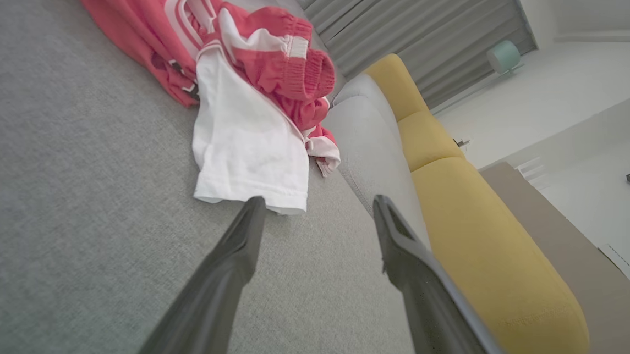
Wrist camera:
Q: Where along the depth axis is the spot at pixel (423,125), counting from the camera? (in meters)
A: 2.312
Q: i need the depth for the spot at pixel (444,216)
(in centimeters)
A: 119.0
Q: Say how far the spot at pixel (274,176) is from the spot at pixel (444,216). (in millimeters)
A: 1161
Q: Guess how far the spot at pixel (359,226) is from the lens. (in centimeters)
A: 39.0
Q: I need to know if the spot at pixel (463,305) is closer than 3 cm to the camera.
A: no
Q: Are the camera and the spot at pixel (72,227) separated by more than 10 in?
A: no
